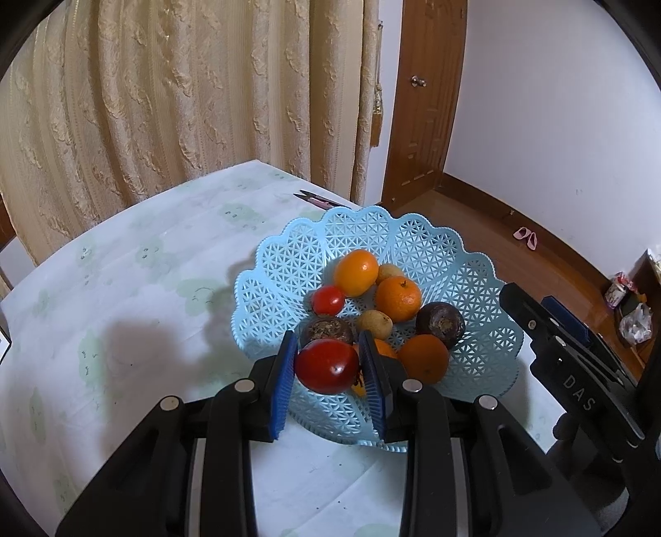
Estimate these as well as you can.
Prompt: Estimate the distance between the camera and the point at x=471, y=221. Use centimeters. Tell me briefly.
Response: The point at x=471, y=221 sits about 183.1 cm away.

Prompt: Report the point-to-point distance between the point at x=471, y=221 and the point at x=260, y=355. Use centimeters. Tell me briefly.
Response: The distance is about 214.2 cm.

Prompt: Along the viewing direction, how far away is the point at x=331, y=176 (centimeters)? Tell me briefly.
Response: The point at x=331, y=176 sits about 87.8 cm away.

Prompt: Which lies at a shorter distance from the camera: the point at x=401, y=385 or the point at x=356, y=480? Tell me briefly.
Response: The point at x=401, y=385 is closer.

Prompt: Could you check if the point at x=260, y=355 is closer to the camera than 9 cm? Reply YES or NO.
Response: NO.

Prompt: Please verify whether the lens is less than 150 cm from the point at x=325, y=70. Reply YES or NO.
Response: YES.

